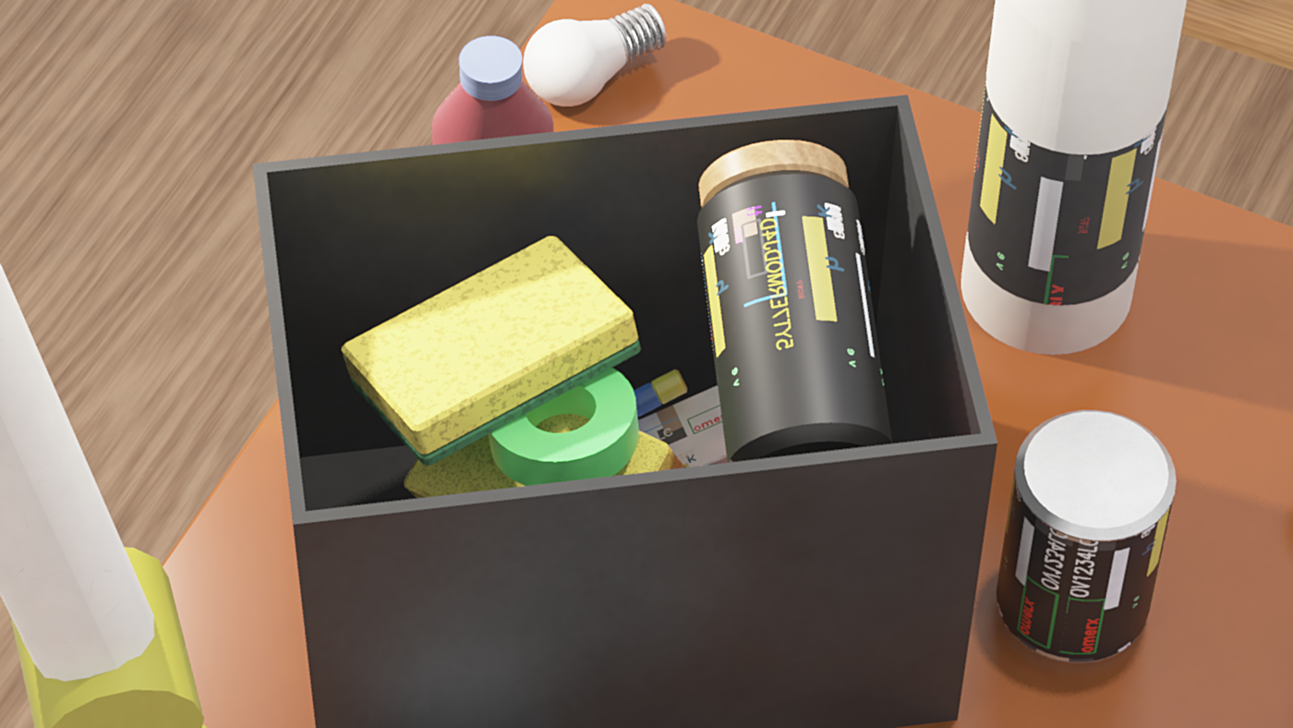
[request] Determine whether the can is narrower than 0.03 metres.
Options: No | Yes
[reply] No
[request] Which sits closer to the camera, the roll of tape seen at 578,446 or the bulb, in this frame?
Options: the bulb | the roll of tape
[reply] the roll of tape
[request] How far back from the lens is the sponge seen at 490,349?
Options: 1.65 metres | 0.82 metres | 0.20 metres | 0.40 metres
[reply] 1.65 metres
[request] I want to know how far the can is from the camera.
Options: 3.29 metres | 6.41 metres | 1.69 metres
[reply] 1.69 metres
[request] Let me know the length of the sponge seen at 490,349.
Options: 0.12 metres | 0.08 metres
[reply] 0.12 metres
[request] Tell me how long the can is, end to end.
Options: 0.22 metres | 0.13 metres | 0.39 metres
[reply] 0.13 metres
